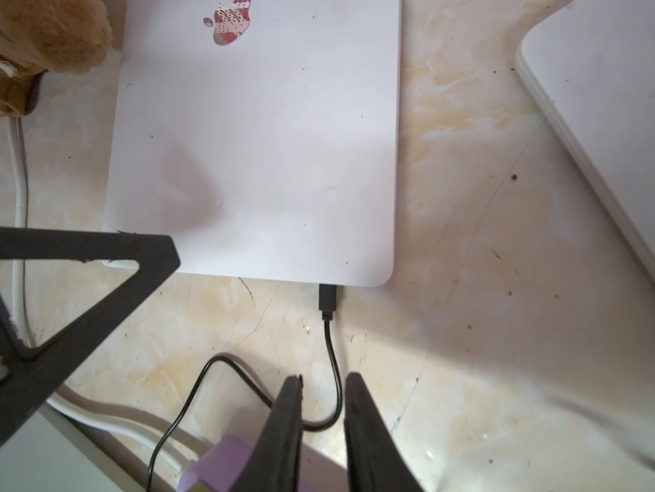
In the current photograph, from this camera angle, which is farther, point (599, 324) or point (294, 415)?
point (599, 324)

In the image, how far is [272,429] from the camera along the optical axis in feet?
0.241

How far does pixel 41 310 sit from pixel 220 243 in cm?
21.3

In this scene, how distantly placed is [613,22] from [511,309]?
0.385 ft

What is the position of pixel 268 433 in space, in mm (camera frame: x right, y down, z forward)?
(-16, 46, 72)

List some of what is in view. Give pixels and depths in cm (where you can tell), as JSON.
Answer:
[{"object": "laptop", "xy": [264, 149], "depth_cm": 16.0}, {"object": "cable", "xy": [332, 349]}, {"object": "charger plug", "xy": [328, 298], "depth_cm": 14.6}]

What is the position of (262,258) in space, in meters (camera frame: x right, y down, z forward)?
(-0.037, 0.006, 0.156)

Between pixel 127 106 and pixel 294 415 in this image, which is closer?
pixel 294 415

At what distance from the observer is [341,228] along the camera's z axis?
142mm

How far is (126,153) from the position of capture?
0.199m

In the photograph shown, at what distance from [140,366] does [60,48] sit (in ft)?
0.660

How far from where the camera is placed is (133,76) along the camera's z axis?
0.203 meters

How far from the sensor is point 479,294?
0.133 m

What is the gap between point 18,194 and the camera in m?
0.259

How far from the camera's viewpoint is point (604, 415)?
116 mm

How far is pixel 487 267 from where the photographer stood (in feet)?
0.436

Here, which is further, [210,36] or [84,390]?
[84,390]

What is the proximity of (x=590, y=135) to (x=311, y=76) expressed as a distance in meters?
0.131
